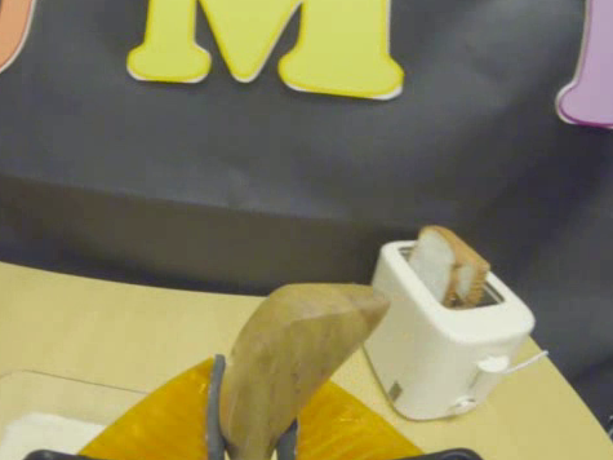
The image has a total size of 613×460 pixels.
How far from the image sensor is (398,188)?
54.6cm

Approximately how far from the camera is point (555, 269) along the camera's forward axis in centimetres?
61.0

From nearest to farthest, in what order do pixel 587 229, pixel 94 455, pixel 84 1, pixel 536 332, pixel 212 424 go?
pixel 94 455, pixel 212 424, pixel 84 1, pixel 587 229, pixel 536 332

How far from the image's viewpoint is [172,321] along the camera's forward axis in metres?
0.569

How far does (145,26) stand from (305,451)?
566 mm

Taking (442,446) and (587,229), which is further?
(587,229)

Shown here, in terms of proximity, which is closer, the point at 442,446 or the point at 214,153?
the point at 442,446

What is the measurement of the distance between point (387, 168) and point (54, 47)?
1.658 feet

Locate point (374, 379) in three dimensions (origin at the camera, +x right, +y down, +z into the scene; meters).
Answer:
(0.093, 0.215, 0.511)

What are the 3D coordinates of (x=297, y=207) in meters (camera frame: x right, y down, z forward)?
(-0.011, -0.035, 0.565)

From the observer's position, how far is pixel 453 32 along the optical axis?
447mm

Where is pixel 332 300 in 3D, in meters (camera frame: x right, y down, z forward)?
(0.006, 0.018, 0.096)

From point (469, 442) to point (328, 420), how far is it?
1.346 ft

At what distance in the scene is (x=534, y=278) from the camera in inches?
24.69

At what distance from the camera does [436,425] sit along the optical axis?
1.402 feet

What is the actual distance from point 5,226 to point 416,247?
0.667 m

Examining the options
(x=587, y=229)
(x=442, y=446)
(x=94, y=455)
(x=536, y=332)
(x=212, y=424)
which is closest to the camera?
(x=94, y=455)

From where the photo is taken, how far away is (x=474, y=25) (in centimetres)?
43.9

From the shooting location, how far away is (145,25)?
469 millimetres

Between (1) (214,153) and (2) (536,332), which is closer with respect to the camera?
(1) (214,153)

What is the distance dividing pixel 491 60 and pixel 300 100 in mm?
251

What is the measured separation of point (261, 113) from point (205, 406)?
46.4 cm

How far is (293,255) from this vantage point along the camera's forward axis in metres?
0.612
